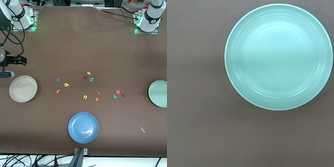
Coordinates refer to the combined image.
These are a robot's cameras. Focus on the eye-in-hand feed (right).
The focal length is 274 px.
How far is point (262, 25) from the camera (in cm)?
50.2
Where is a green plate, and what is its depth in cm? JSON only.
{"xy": [279, 58], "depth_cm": 51.6}
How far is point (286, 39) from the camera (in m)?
0.507
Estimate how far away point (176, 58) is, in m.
0.528
